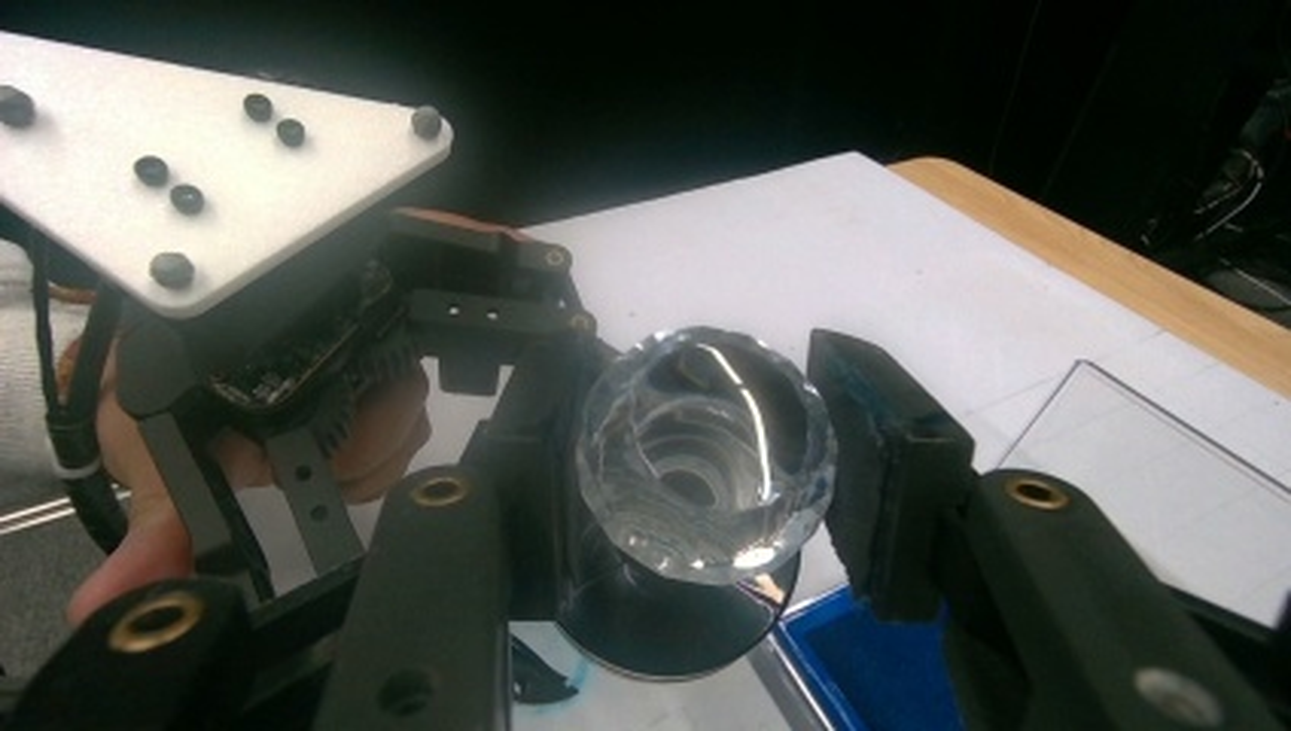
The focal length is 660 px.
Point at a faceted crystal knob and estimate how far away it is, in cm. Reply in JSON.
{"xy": [704, 434], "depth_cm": 9.1}
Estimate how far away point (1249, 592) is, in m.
0.186
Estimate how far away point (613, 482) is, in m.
0.086
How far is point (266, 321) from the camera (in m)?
0.145
